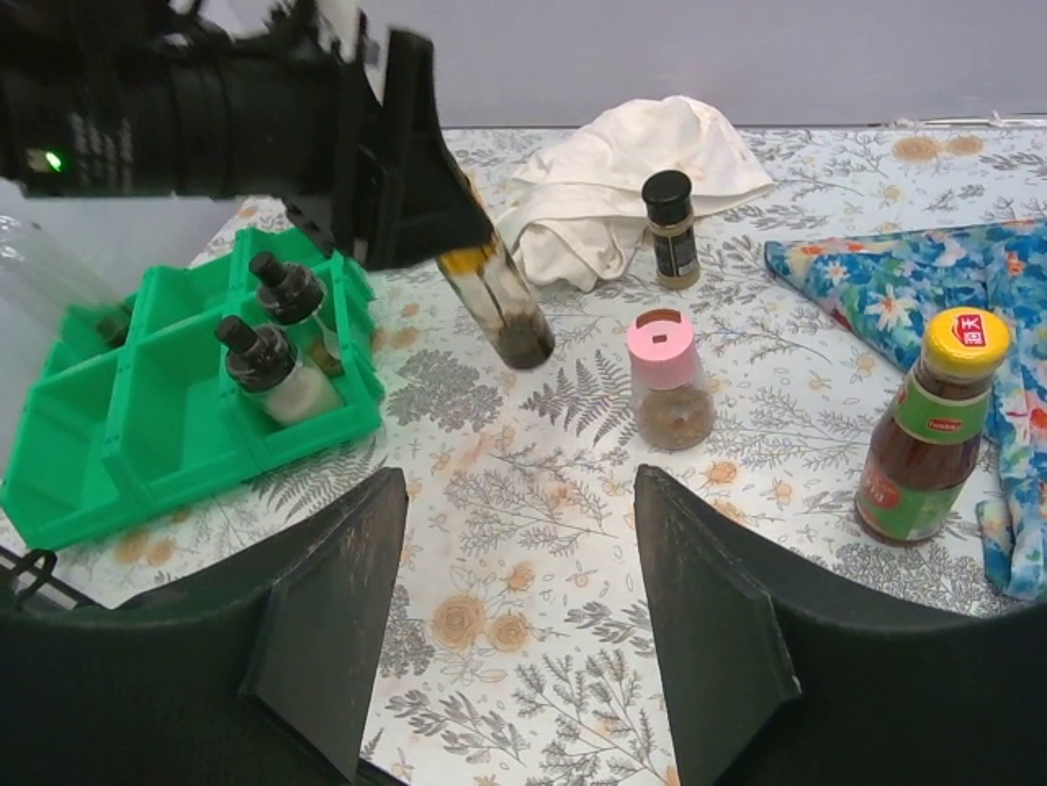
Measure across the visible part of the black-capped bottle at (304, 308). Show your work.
True size ≈ 4.8 cm
Opposite edges: (286, 326), (324, 290)
Apparent size = √((324 - 286)² + (326 - 290)²) = 52 px
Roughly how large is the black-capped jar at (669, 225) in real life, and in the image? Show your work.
True size ≈ 10.9 cm
Opposite edges: (664, 170), (676, 288)
Apparent size = √((676 - 664)² + (288 - 170)²) = 119 px
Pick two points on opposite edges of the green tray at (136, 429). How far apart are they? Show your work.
True size ≈ 36.8 cm
Opposite edges: (14, 445), (366, 308)
Apparent size = √((366 - 14)² + (445 - 308)²) = 378 px
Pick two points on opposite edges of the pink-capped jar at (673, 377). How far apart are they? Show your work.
True size ≈ 4.9 cm
Opposite edges: (634, 387), (702, 370)
Apparent size = √((702 - 634)² + (387 - 370)²) = 70 px
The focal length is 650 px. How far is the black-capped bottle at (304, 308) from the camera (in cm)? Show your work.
Depth = focal length × true size / apparent size = 650 × 4.8 / 52 = 60.0 cm
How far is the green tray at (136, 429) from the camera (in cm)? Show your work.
Depth = focal length × true size / apparent size = 650 × 36.8 / 378 = 63.3 cm
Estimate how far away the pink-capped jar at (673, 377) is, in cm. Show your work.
Depth = focal length × true size / apparent size = 650 × 4.9 / 70 = 45.5 cm
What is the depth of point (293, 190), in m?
0.27
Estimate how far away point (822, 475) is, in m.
0.46
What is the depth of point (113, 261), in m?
0.84
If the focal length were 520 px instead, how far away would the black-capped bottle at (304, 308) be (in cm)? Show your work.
Depth = focal length × true size / apparent size = 520 × 4.8 / 52 = 48.0 cm
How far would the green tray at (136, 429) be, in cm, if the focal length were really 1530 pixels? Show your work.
Depth = focal length × true size / apparent size = 1530 × 36.8 / 378 = 149.0 cm
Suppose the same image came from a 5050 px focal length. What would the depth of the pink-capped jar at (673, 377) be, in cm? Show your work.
Depth = focal length × true size / apparent size = 5050 × 4.9 / 70 = 353.5 cm
